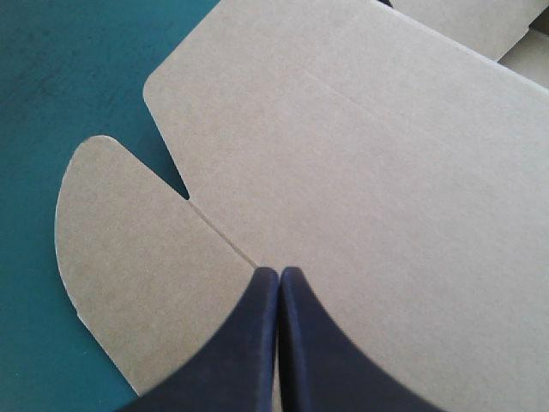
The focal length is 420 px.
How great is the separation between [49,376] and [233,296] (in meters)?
0.116

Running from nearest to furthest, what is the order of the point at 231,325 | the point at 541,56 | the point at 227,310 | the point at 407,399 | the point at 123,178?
the point at 407,399
the point at 231,325
the point at 227,310
the point at 123,178
the point at 541,56

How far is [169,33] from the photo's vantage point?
0.428m

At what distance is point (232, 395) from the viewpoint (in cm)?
6.3

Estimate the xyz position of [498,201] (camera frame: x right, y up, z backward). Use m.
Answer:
(0.122, -0.008, -0.230)

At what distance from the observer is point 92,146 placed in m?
0.345

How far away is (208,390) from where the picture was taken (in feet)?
0.209

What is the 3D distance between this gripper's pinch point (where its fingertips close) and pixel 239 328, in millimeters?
38

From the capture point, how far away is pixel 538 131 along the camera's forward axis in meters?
0.232

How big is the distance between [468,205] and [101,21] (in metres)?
0.393

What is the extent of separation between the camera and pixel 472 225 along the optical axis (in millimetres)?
232

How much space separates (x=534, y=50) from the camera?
40.3cm

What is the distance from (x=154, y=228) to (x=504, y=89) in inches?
9.39

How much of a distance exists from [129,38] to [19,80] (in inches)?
4.27

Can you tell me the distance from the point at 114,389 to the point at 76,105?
24.2cm

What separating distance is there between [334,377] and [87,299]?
0.248 metres

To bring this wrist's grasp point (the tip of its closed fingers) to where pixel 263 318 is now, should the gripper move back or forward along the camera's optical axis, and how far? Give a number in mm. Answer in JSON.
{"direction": "back", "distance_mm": 32}

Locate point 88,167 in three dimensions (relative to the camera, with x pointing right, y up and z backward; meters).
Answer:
(-0.145, 0.014, -0.336)

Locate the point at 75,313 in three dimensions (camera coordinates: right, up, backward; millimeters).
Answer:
(-126, -81, -272)

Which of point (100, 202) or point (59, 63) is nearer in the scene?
point (100, 202)

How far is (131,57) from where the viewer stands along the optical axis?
408 mm

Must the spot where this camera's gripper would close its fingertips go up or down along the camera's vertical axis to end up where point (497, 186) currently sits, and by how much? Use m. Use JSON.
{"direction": "up", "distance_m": 0.032}

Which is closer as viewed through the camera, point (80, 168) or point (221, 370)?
point (221, 370)

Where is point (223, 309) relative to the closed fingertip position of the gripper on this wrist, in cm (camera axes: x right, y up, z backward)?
(-3.3, -4.6, -14.5)

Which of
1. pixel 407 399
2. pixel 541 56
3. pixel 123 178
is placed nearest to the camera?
pixel 407 399

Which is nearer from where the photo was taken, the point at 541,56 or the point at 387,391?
the point at 387,391

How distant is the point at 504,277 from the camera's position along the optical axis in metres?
0.220
